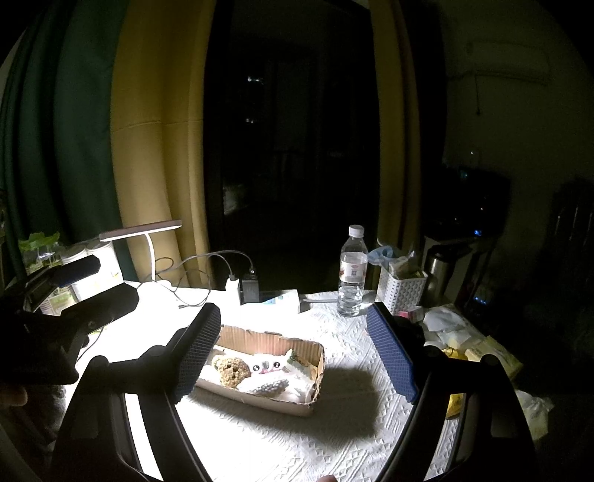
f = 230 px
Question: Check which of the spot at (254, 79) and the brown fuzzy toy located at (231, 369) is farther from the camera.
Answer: spot at (254, 79)

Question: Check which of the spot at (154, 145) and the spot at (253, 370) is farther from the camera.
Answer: spot at (154, 145)

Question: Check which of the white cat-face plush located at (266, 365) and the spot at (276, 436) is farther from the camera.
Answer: white cat-face plush located at (266, 365)

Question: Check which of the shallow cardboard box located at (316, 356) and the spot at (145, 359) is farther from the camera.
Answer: shallow cardboard box located at (316, 356)

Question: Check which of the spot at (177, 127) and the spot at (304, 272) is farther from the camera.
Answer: spot at (304, 272)

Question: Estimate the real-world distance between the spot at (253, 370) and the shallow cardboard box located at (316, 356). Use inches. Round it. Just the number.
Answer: 5

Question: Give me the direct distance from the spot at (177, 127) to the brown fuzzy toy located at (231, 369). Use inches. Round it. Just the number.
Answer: 24

